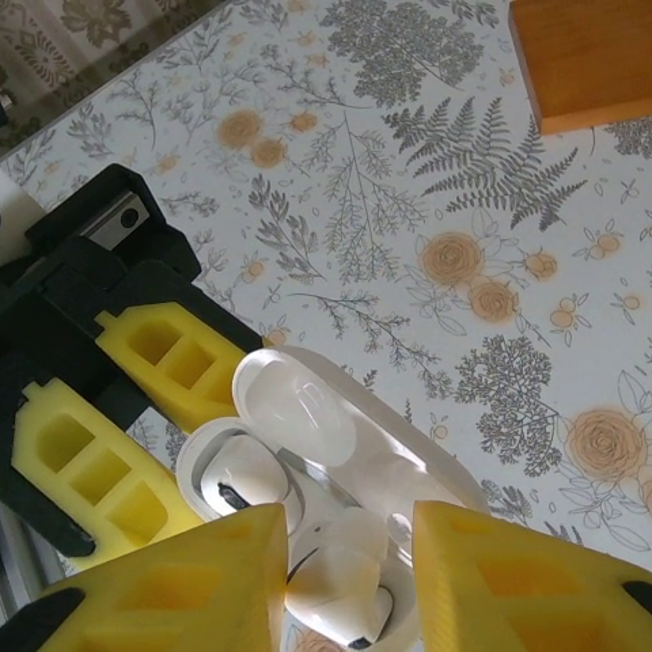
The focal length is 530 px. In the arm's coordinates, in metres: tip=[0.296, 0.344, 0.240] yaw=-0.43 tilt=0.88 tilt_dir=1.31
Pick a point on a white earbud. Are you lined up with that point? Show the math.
White earbud: pixel (334, 596)
Spot straight below the gripper: (356, 529)
Gap right in the picture ≈ -0.004 m
Gap up in the picture ≈ -0.012 m
Picture right, in the arm's axes = (cos(yaw), sin(yaw)) = (cos(-0.43), sin(-0.43)) = (0.909, -0.417)
Picture up, in the arm's axes = (-sin(yaw), cos(yaw)) = (0.417, 0.909)
Move = gap right × picture right + gap up × picture up = -0.004 × (0.909, -0.417) + (-0.012) × (0.417, 0.909) = (-0.009, -0.009) m
Goal = tip + move = (0.296, 0.344) + (-0.009, -0.009) = (0.287, 0.335) m
Distance to move = √((-0.009)² + (-0.009)²) = 0.013 m
Lined up (within 0.02 m)? 0.013 < 0.02, so yes
